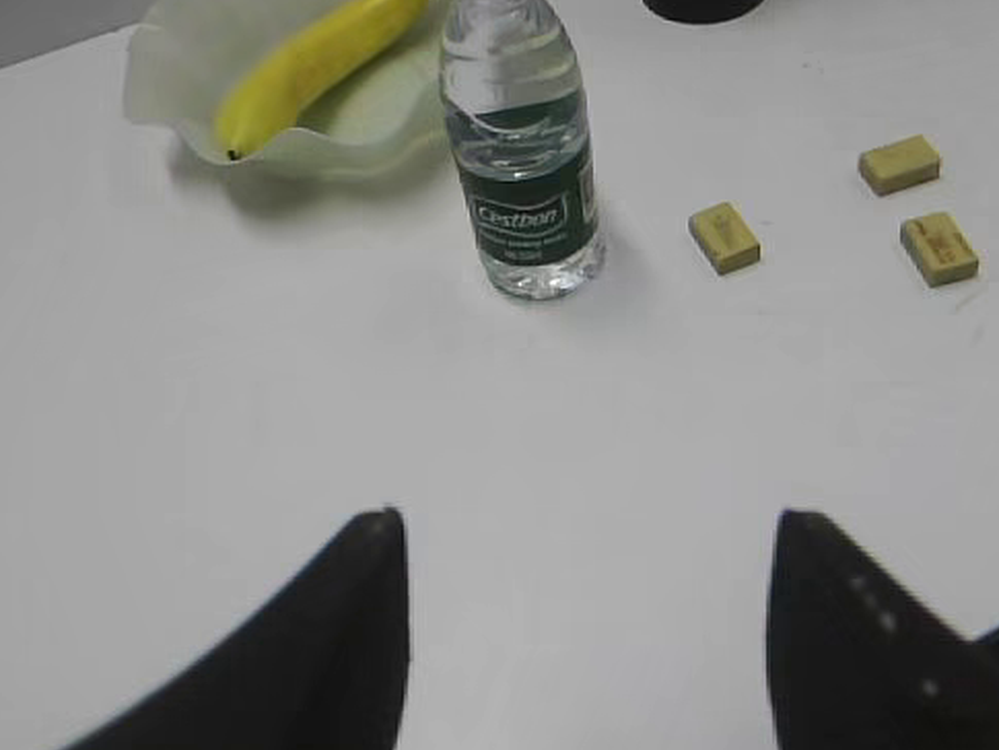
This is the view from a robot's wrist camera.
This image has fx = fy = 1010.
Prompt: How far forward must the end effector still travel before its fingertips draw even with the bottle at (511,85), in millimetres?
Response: 287 millimetres.

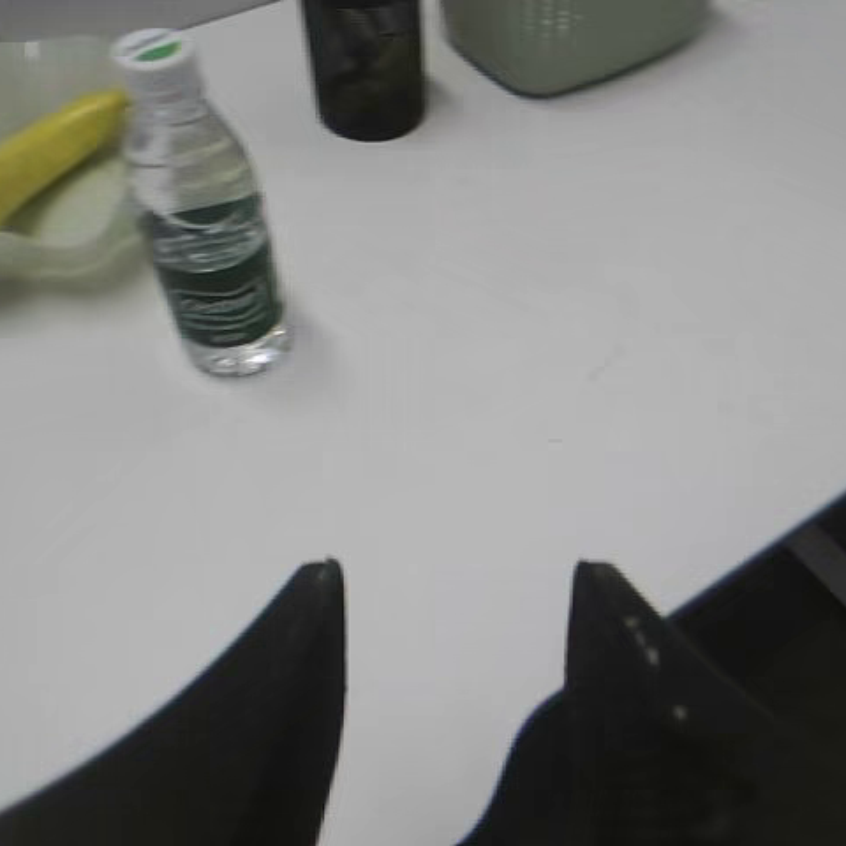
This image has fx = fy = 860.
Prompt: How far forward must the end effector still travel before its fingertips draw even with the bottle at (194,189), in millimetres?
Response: 271 millimetres.

